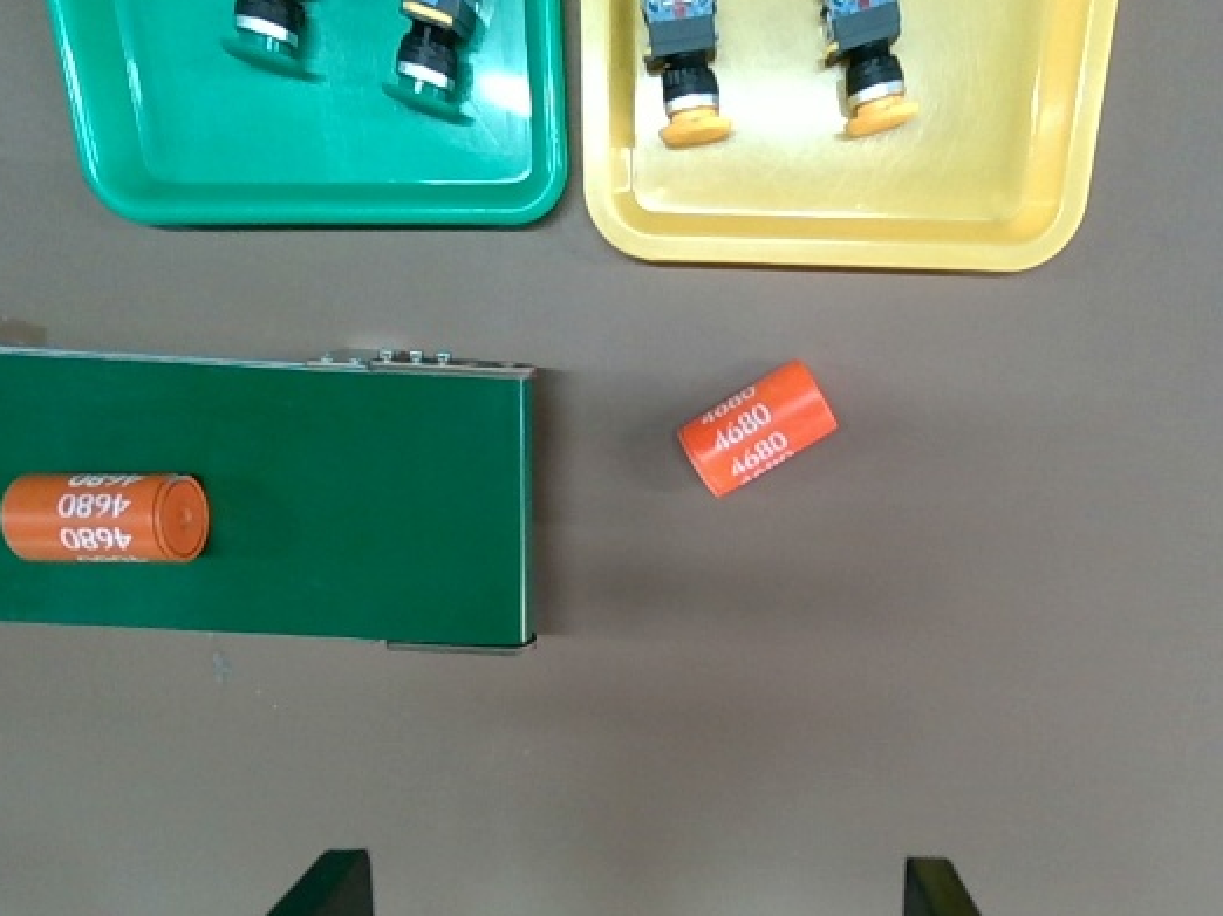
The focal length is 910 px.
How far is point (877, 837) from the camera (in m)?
0.636
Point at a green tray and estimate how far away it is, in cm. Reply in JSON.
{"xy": [193, 137], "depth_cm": 48.6}
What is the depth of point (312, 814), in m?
0.627
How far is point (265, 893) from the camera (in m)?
0.649
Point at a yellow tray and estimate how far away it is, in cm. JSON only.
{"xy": [978, 183], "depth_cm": 49.7}
